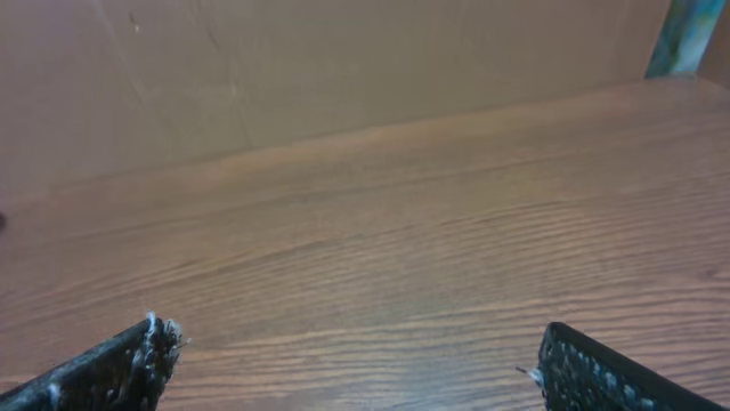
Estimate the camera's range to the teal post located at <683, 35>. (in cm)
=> 58 centimeters or so.
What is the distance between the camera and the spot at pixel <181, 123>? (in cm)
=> Roughly 61 centimeters from the viewpoint.
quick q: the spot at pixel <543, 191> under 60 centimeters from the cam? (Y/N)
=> Y
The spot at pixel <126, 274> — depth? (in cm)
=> Depth: 45 centimeters.
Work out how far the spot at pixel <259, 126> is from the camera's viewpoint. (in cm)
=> Roughly 62 centimeters.
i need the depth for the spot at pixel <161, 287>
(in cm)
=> Somewhere near 43 centimeters.
